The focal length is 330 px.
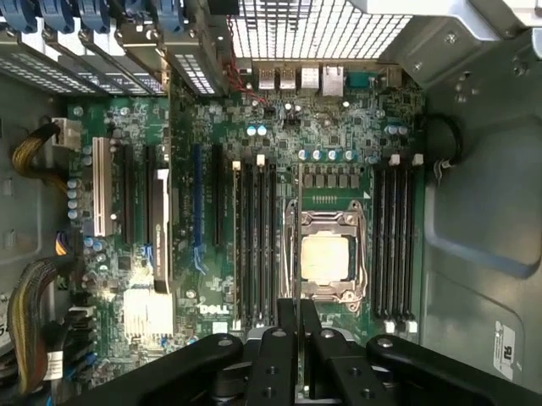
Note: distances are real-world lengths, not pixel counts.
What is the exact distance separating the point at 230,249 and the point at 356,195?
0.125 metres

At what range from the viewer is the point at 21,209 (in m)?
0.254

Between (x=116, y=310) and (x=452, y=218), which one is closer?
(x=452, y=218)

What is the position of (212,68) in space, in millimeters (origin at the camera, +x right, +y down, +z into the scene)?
(-40, -96, 229)

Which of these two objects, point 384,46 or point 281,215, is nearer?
point 384,46

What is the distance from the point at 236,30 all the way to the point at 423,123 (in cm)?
18.4

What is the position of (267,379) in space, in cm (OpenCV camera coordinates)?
(-0.1, 4.2, 8.0)

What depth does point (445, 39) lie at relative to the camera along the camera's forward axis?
0.611 feet

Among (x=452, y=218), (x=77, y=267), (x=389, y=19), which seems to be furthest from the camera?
(x=77, y=267)

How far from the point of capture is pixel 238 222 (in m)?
0.298

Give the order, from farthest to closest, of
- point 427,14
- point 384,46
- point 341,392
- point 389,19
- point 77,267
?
1. point 77,267
2. point 384,46
3. point 389,19
4. point 427,14
5. point 341,392

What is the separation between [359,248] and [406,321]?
0.076 metres

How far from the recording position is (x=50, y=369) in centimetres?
25.3

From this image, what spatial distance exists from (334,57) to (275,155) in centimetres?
9.3

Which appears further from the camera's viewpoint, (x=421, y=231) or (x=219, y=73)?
(x=421, y=231)

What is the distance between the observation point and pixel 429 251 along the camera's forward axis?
297 millimetres

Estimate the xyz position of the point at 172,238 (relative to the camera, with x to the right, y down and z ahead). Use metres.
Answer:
(-0.069, 0.022, 0.233)

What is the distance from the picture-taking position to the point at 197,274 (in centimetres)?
30.5

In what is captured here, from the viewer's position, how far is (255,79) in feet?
0.943

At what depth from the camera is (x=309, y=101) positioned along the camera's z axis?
0.296 m

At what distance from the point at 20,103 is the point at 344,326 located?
1.069 feet

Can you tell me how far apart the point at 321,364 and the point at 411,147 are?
0.831 feet

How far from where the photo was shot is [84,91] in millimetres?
282
